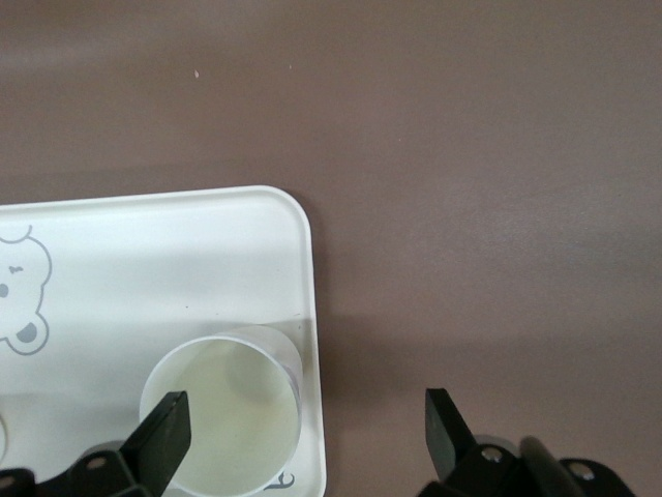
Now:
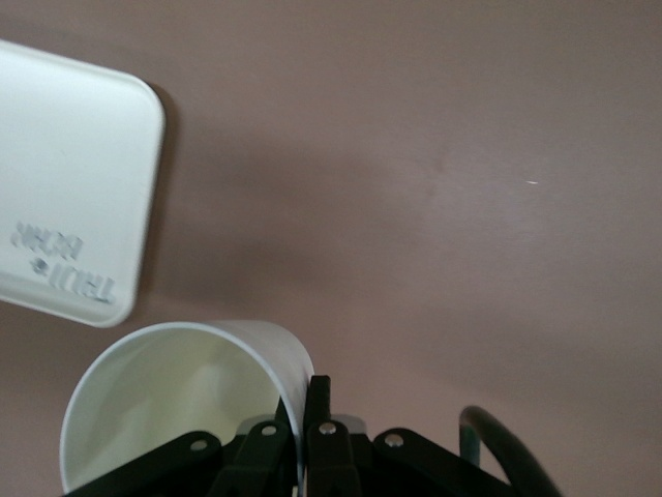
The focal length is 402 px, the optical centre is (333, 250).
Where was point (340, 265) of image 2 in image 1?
[580, 334]
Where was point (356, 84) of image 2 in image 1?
[526, 114]
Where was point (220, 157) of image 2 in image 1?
[387, 251]
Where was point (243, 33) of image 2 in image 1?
[374, 101]
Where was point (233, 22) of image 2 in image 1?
[359, 92]
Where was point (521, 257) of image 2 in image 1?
out of view
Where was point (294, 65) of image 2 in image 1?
[446, 116]
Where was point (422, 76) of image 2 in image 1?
[601, 80]
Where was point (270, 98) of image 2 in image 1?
[429, 162]
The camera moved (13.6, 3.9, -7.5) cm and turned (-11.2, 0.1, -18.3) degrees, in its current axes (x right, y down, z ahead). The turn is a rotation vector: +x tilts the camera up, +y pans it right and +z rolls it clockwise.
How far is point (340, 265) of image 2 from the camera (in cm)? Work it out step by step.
In image 1: (580, 334)
Lens distortion: small
With the camera's turn undone = (580, 334) rotated by (11.2, -0.1, 18.3) degrees = (544, 325)
Parallax in x = 544 - 340 = 204 px
Pixels from centre = 544 - 333 = 211 px
Depth = (focal length · move right - pixels from centre · move ahead) / parallax = (402 · 13.6 - 211 · (-7.5)) / 204 = (5467.2 - (-1582.5)) / 204 = 7049.7 / 204 = 34.6 cm
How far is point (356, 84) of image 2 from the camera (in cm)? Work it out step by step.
In image 1: (526, 114)
Lens distortion: small
With the camera's turn undone = (526, 114) rotated by (11.2, -0.1, 18.3) degrees = (588, 96)
Parallax in x = 588 - 356 = 232 px
Pixels from centre = 588 - 333 = 255 px
Depth = (focal length · move right - pixels from centre · move ahead) / parallax = (402 · 13.6 - 255 · (-7.5)) / 232 = (5467.2 - (-1912.5)) / 232 = 7379.7 / 232 = 31.8 cm
